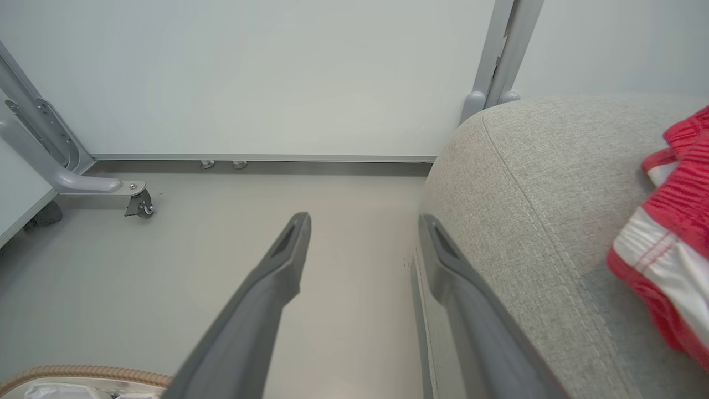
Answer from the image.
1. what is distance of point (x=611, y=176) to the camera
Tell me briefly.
Somewhere near 17.9 centimeters.
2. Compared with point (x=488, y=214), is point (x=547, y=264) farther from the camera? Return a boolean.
False
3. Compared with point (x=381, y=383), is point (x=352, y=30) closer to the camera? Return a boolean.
False
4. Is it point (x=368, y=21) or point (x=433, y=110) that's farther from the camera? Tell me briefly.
Probably point (x=433, y=110).
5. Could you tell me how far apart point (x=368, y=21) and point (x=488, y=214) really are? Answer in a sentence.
The distance is about 40.5 centimeters.
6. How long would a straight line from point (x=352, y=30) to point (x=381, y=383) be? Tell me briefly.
approx 56.6 centimeters
